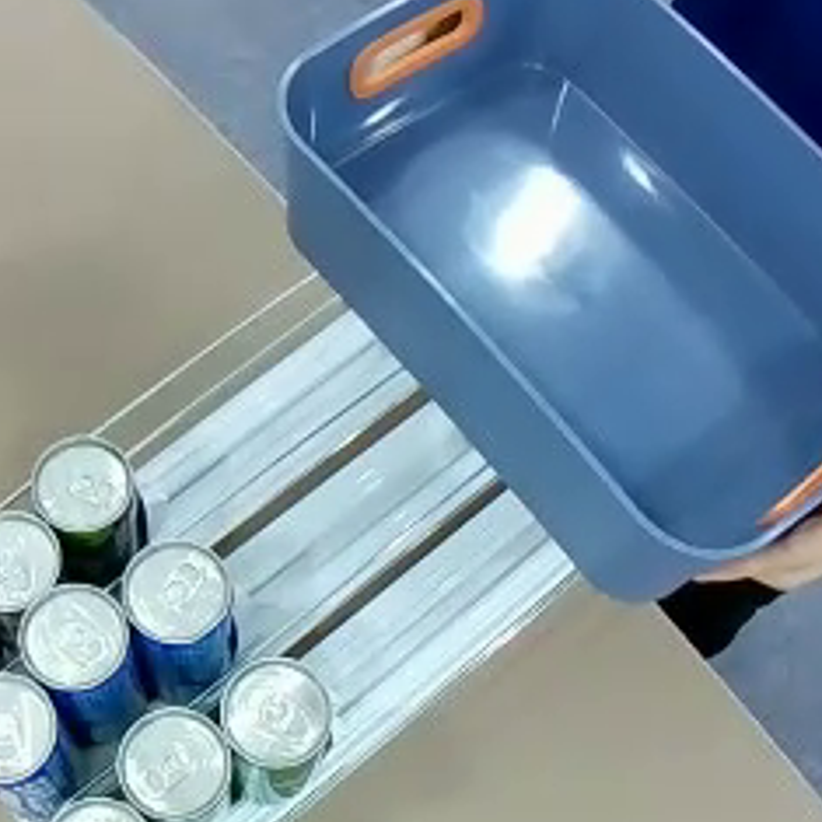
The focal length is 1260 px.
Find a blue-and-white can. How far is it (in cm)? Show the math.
Position in the image: (176, 592)
Endpoints: (133, 627), (233, 616)
Size in pixels = sqrt((233 - 133)^2 + (627 - 616)^2) = 101 px
Actual size: about 4.7 cm
Depth = focal length * actual size / size in pixels = 1260 * 4.7 / 101 = 58.6 cm
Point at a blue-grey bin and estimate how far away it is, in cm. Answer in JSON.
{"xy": [603, 250], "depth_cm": 59.1}
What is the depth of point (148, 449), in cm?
76.5
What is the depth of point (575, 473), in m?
0.467
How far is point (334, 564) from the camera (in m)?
0.737
